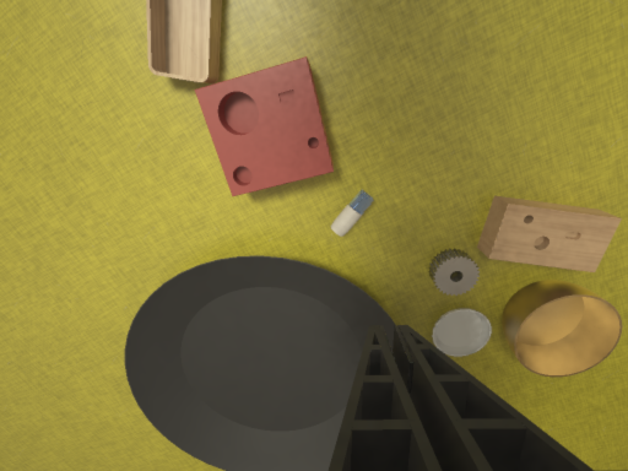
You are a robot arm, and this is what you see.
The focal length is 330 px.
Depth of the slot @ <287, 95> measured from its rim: 3 mm
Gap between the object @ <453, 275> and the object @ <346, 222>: 74 mm
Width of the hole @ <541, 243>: 11 mm
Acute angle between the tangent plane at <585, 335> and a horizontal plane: 77°
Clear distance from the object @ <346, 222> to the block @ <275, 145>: 29 mm
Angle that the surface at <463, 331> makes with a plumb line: 90°
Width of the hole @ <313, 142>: 7 mm
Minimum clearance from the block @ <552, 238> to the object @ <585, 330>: 14 mm
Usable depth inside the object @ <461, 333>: 6 mm
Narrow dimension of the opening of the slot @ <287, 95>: 5 mm
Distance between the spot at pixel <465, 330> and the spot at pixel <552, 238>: 110 mm
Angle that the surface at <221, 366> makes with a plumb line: 90°
